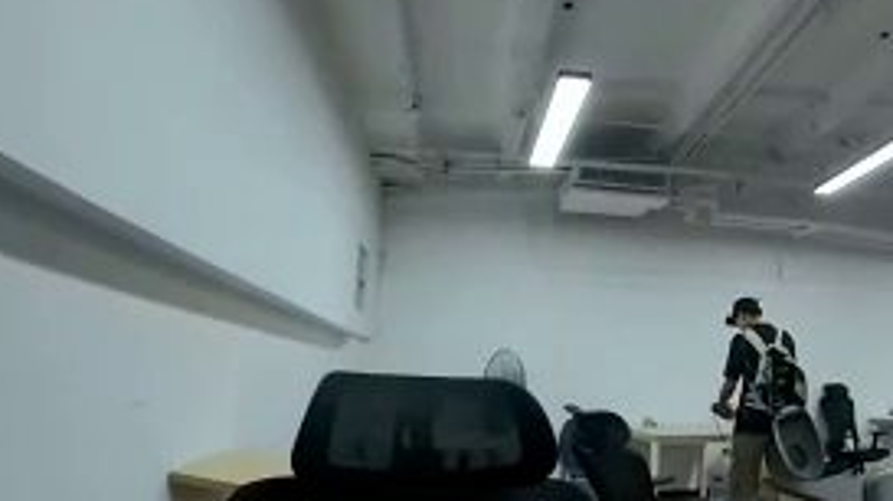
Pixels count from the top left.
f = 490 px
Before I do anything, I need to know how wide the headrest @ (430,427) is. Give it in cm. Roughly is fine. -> Roughly 17 cm.
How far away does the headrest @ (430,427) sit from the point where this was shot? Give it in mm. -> Its depth is about 656 mm.
